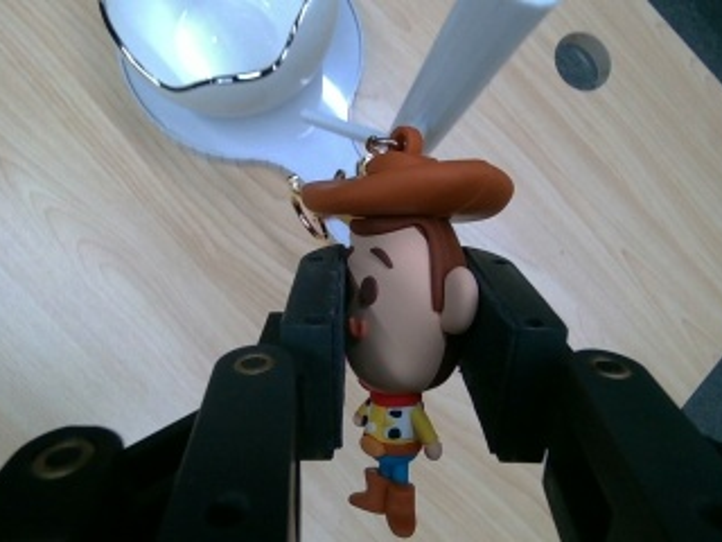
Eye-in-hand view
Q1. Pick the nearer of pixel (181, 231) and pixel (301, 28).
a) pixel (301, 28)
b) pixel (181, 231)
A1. a) pixel (301, 28)

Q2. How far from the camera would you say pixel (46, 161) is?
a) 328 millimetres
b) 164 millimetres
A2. a) 328 millimetres

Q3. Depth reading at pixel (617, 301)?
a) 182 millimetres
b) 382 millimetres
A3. b) 382 millimetres

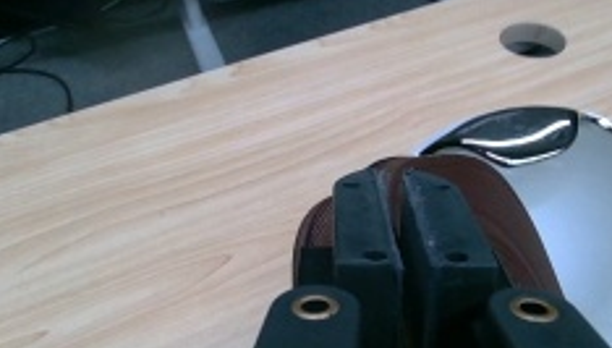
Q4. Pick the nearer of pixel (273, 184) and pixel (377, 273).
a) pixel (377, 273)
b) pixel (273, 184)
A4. a) pixel (377, 273)

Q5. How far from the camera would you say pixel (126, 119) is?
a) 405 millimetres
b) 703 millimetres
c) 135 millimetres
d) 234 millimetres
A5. a) 405 millimetres

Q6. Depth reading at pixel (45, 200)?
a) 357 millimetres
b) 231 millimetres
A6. a) 357 millimetres

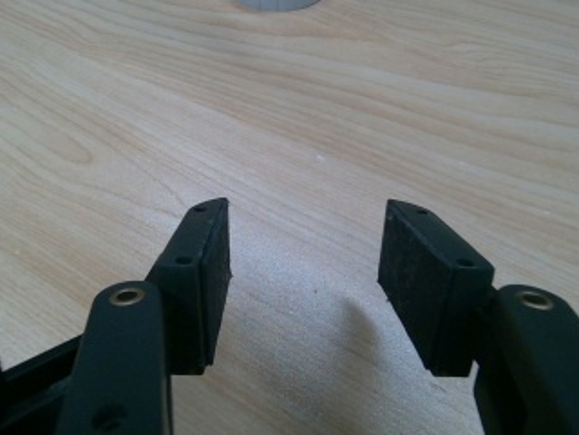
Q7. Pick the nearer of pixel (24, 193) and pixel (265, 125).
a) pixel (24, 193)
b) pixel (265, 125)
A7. a) pixel (24, 193)

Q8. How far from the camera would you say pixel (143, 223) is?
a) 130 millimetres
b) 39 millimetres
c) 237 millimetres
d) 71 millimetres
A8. a) 130 millimetres

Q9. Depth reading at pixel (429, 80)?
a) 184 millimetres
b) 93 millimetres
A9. a) 184 millimetres

